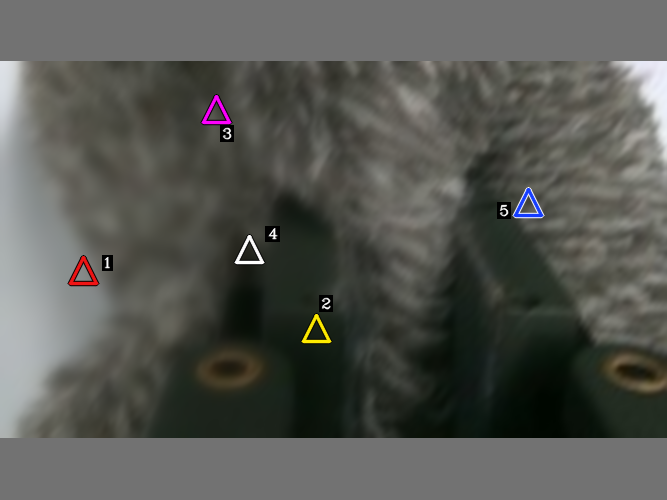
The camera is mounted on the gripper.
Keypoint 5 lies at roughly four inches from the camera.
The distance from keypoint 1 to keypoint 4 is three inches.
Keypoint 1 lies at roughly seven inches from the camera.
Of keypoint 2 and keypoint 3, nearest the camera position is keypoint 2.
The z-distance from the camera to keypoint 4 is four inches.
